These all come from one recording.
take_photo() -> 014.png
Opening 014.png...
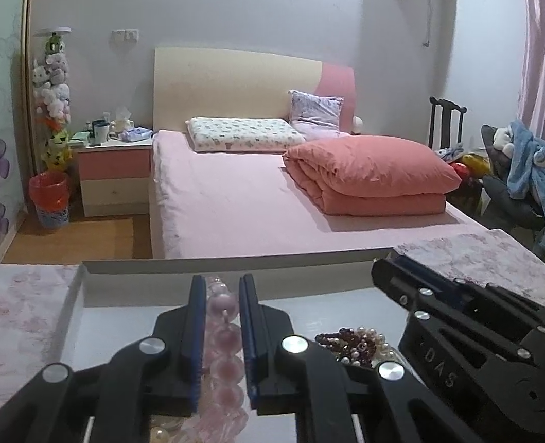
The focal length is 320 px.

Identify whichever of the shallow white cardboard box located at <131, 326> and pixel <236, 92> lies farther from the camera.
Pixel <236, 92>
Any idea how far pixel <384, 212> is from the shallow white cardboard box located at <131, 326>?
3.8 ft
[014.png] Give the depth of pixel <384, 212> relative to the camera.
4.0 ft
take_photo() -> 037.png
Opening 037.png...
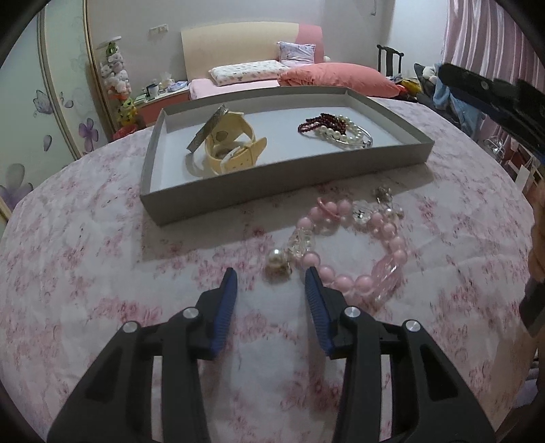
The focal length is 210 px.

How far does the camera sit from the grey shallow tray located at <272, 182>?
0.5 ft
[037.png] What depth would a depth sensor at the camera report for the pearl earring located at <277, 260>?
0.4 ft
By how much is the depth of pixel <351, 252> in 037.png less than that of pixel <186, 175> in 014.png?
3.9 ft
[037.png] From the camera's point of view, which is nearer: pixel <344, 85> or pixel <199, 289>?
Pixel <199, 289>
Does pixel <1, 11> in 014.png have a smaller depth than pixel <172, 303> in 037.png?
Nope
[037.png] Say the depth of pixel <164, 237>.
0.5 ft
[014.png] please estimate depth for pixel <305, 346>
0.3 ft
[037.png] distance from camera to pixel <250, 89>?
0.9 ft
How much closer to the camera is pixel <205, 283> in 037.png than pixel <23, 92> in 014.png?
4.1 ft
